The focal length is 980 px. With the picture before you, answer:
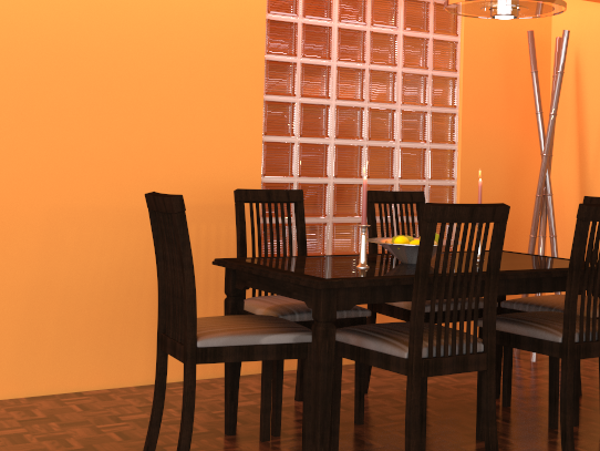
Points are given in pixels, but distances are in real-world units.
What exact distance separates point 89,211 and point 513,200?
7.13 feet

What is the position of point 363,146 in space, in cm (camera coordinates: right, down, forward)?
(29, -36, 448)

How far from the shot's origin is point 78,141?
382 cm

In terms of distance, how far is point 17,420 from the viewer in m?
3.47

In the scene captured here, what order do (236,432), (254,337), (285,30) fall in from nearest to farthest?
(254,337), (236,432), (285,30)

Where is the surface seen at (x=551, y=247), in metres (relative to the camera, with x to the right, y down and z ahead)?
(1.21, 0.11, 4.67)

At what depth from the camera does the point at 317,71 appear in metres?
4.34

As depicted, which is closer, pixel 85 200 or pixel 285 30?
pixel 85 200

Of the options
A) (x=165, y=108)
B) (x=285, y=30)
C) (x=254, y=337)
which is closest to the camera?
(x=254, y=337)

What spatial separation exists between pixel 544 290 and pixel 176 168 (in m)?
1.61

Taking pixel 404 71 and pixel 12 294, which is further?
pixel 404 71

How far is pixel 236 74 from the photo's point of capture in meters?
4.13

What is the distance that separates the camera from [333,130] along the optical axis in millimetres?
4407

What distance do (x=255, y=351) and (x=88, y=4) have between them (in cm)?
168

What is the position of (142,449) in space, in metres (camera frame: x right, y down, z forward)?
(-0.49, 0.69, 3.15)

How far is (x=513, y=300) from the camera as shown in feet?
12.1

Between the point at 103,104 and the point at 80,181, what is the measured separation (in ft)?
1.02

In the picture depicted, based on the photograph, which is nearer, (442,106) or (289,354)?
(289,354)

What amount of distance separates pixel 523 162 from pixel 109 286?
7.26 feet

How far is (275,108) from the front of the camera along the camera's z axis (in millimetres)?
4245

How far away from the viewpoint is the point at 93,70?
383cm

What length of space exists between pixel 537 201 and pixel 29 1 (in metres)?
2.47

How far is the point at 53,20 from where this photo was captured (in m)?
3.74
